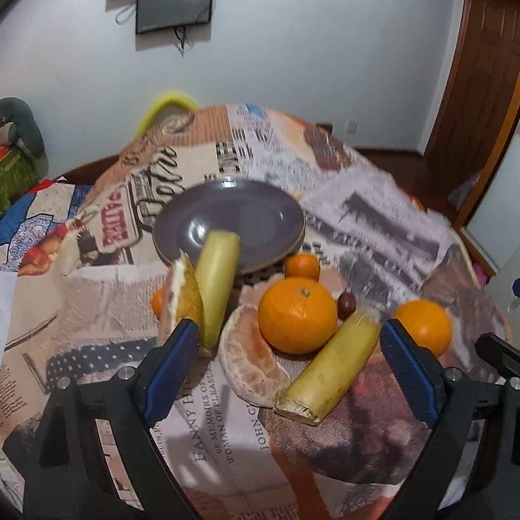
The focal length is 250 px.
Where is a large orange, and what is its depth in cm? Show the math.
Pixel: (297, 310)
Endpoints: (258, 315), (337, 315)
Size in pixels = 337 - 258 = 79 px
Actual size ≈ 6.4 cm
Distance = focal length × actual size / size in pixels = 250 × 6.4 / 79 = 20.3 cm
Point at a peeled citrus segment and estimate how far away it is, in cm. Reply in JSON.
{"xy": [252, 372], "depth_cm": 17.1}
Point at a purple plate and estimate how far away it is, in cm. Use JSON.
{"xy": [268, 222], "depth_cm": 32.6}
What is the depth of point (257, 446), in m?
0.139
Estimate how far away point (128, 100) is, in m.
0.968
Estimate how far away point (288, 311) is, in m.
0.186
